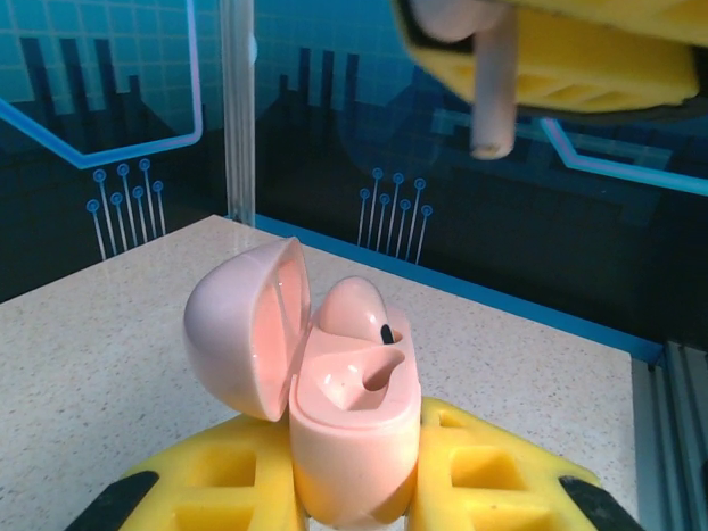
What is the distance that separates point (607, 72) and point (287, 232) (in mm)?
768

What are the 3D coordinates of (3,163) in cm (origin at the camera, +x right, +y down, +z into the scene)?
(-40.3, -11.8, 50.1)

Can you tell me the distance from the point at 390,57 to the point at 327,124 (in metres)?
0.15

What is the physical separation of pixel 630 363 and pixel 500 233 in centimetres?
23.6

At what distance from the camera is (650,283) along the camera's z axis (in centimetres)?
58.0

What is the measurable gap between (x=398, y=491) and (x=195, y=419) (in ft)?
1.31

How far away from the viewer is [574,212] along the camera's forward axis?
59.3 centimetres

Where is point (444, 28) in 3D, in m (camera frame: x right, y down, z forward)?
(0.013, -0.033, 0.062)

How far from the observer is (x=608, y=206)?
571mm

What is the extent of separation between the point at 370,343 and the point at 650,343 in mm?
667

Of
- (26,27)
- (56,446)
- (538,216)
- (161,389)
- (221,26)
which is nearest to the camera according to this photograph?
(56,446)

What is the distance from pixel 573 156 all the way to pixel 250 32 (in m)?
0.53

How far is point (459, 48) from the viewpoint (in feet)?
0.21

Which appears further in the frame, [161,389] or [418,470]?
[161,389]

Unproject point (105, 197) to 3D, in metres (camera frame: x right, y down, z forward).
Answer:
(-0.355, -0.097, 0.624)

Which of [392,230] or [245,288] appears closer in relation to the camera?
[245,288]

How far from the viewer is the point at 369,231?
0.76 metres

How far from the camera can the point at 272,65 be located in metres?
0.73

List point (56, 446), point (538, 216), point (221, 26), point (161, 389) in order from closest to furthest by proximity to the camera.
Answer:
point (56, 446), point (161, 389), point (538, 216), point (221, 26)

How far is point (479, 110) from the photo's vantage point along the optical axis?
65mm

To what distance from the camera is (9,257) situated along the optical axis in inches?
20.98

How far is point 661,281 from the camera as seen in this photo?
573mm

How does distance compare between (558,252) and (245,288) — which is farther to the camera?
(558,252)
